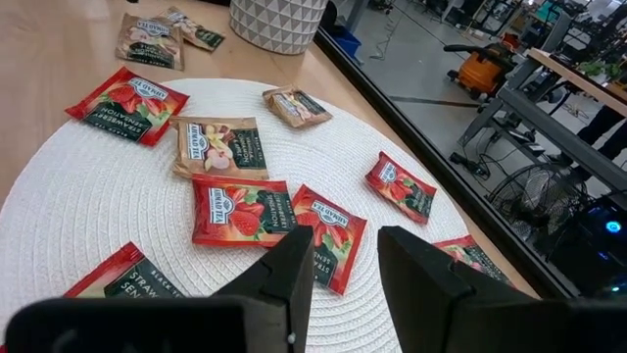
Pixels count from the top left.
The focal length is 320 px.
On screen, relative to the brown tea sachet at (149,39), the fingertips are lower.
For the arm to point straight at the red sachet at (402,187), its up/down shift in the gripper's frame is 7 centimetres down.
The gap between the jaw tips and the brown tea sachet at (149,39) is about 35 centimetres.
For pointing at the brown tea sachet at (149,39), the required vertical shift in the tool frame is up.
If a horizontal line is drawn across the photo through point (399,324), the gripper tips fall above it.
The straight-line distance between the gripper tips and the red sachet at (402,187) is 24 centimetres.
